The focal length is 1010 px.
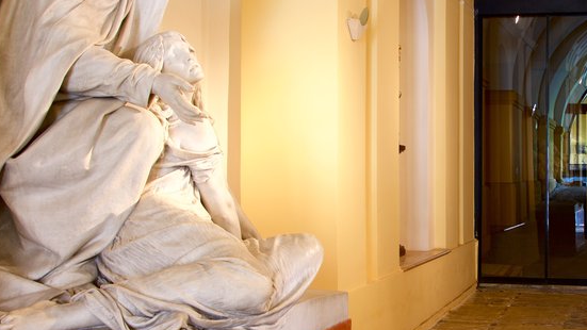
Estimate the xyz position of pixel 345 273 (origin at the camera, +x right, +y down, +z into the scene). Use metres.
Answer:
(0.35, 0.72, 6.77)

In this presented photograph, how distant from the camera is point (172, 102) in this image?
3.88m

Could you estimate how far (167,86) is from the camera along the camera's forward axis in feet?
12.7

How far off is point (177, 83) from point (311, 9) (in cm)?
279

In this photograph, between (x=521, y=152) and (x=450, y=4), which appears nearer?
(x=450, y=4)

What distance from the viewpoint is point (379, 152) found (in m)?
7.66

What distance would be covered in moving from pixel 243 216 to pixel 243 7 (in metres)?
2.38

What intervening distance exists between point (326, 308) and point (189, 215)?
92 cm

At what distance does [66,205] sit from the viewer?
151 inches

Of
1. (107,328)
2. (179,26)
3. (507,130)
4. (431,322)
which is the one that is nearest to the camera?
(107,328)

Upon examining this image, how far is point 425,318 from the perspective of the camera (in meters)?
9.48

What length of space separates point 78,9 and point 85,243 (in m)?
0.89

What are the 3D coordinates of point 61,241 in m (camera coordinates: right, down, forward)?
(-0.85, 0.28, 3.85)

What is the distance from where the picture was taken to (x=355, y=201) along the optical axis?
6.97 metres

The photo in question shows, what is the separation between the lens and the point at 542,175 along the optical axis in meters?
13.4

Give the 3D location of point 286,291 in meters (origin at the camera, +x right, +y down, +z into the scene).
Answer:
(-0.03, 0.52, 4.20)

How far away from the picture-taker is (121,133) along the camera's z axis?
3.88 meters

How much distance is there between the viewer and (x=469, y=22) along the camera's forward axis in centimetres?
1214

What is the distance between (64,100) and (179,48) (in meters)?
0.50

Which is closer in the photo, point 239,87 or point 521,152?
point 239,87

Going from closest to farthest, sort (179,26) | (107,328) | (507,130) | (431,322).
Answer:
(107,328)
(179,26)
(431,322)
(507,130)

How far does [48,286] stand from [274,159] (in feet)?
9.68

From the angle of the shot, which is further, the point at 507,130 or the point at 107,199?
the point at 507,130
